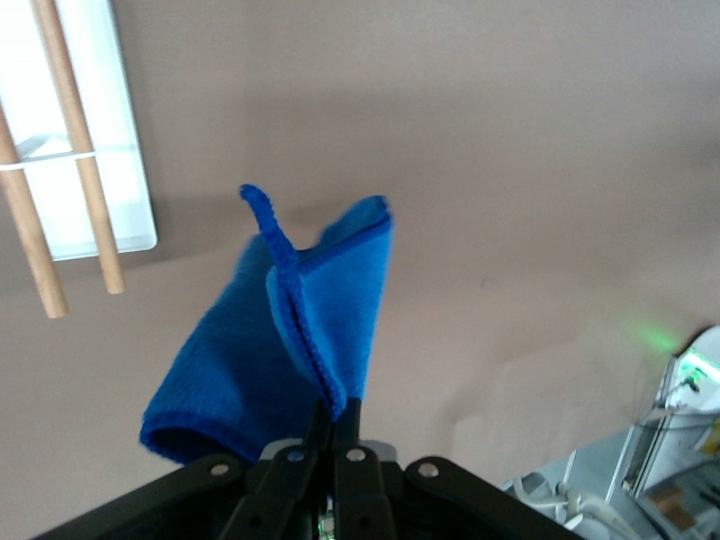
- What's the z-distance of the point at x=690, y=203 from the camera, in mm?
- about 803 mm
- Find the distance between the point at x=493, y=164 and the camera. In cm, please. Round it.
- about 60 cm
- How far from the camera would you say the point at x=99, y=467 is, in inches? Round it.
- about 22 in
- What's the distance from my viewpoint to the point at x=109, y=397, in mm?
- about 528 mm
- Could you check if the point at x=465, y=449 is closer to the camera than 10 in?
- no
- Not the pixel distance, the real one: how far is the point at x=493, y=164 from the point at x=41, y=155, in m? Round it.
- about 0.51 m
